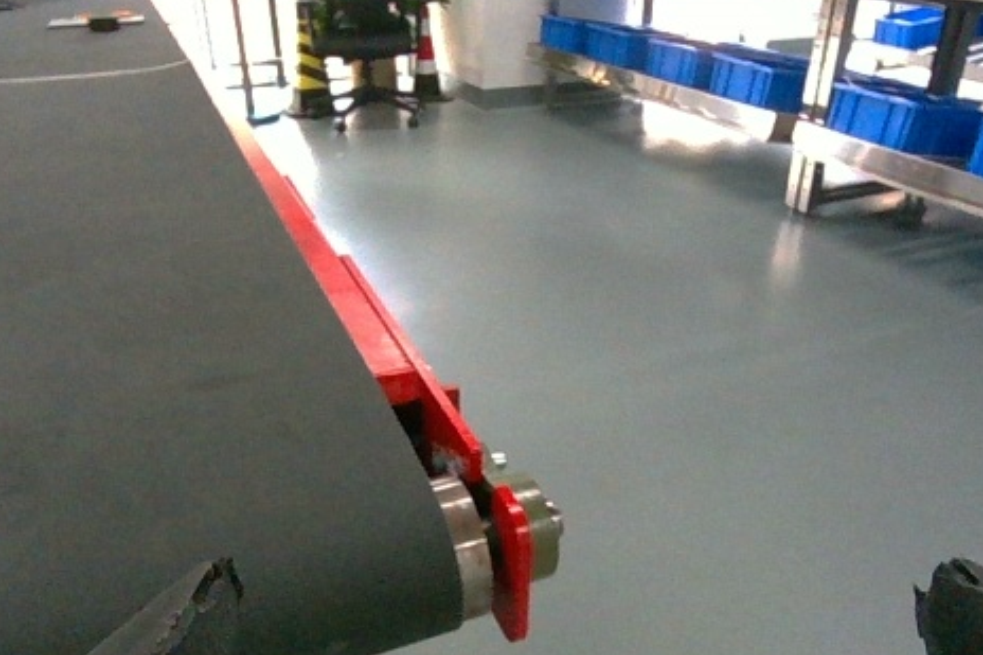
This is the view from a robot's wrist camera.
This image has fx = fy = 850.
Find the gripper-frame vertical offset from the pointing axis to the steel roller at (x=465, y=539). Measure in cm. 23.5 centimeters down
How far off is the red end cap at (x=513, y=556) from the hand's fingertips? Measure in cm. 37.2 centimeters
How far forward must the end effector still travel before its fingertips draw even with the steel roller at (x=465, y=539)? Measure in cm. 28.8 centimeters
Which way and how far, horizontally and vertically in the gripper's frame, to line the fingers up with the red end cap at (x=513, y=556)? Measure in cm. 0.5 centimeters left; 24.2 centimeters down
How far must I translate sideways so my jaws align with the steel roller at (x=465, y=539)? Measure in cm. 3.2 centimeters left
